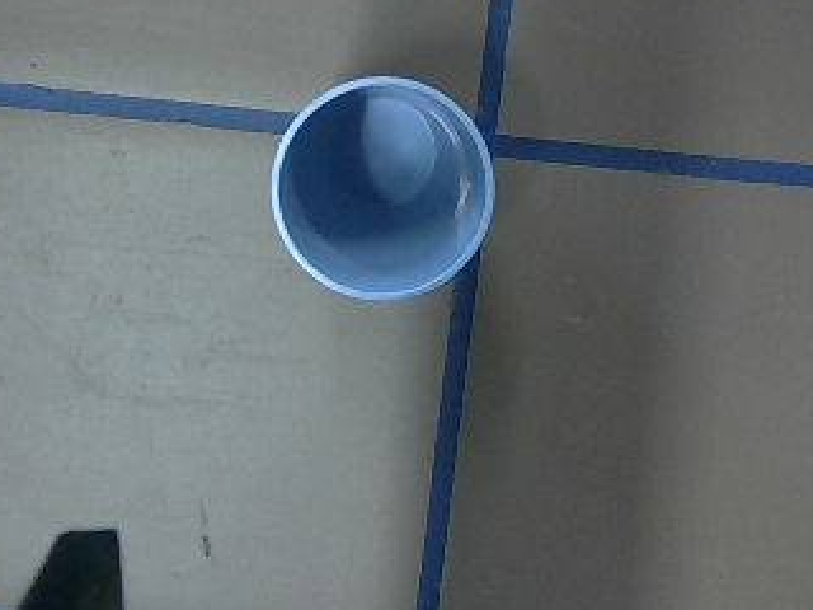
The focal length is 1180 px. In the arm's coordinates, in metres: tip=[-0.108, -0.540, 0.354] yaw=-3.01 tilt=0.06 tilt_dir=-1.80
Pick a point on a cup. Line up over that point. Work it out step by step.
Cup: at (382, 169)
Going straight down, the gripper lands at: (399, 233)
Offset right in the picture ~ -0.006 m
Offset up in the picture ~ 0.024 m
Picture right, in the arm's axes = (cos(yaw), sin(yaw)) = (cos(-3.01), sin(-3.01)) = (-0.991, -0.131)
Picture up, in the arm's axes = (-sin(yaw), cos(yaw)) = (0.131, -0.991)
Move = offset right * picture right + offset up * picture up = -0.006 * (-0.991, -0.131) + 0.024 * (0.131, -0.991) = (0.009, -0.023) m
New position = tip + move = (-0.108, -0.540) + (0.009, -0.023) = (-0.099, -0.563) m
Length of the move = sqrt(0.009**2 + (-0.023)**2) = 0.025 m
Lined up to begin with (within 0.02 m)? 0.025 >= 0.02, so no
